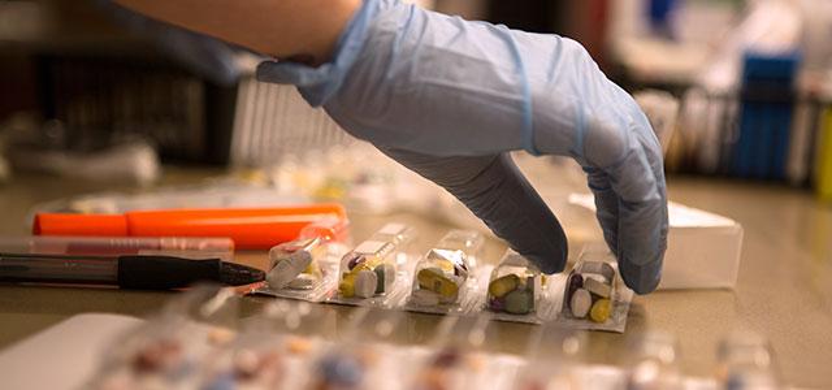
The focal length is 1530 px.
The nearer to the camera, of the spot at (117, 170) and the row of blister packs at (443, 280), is the row of blister packs at (443, 280).
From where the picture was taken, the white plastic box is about 0.623 m away.
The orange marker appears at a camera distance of 0.651 m.
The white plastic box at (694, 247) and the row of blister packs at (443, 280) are 0.112 m apart.
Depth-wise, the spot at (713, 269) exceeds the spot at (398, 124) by 0.093 m.
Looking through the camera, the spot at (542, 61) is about 0.549 m away.
